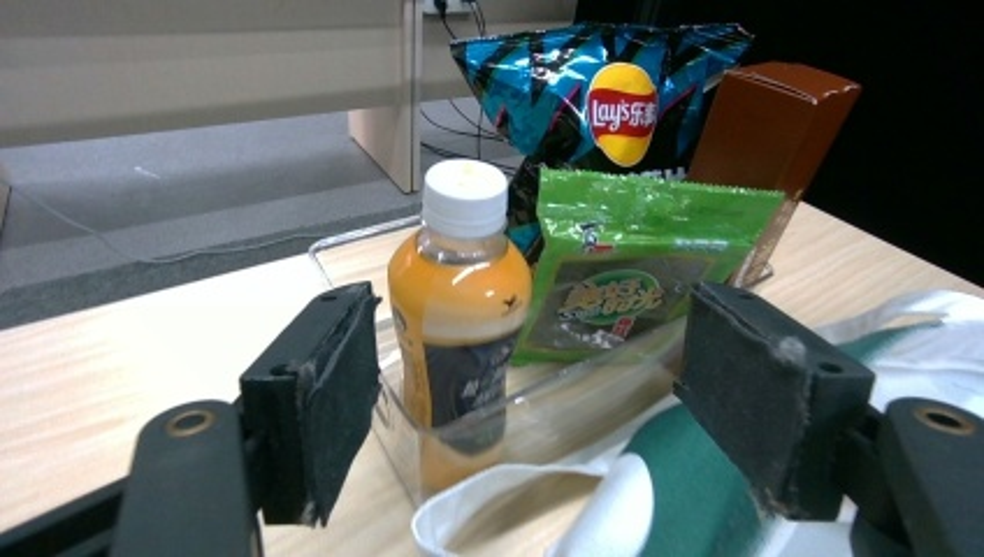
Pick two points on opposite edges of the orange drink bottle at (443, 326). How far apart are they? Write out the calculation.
True size ≈ 5.2 cm
Opposite edges: (397, 333), (526, 315)
Size in pixels = sqrt((526 - 397)^2 + (333 - 315)^2) = 130 px
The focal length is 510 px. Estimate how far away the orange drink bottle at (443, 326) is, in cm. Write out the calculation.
Distance = focal length * true size / size in pixels = 510 * 5.2 / 130 = 20.4 cm
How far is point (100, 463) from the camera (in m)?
0.263
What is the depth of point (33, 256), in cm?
137.1
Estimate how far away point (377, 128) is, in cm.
188.0
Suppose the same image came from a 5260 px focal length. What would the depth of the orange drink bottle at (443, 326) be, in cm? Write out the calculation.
Distance = focal length * true size / size in pixels = 5260 * 5.2 / 130 = 210.4 cm
